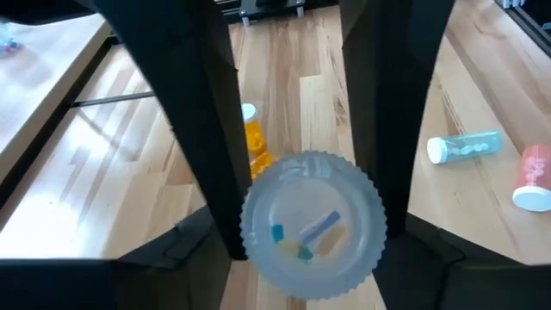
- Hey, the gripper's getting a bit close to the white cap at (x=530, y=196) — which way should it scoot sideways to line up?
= right
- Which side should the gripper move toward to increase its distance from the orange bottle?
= right
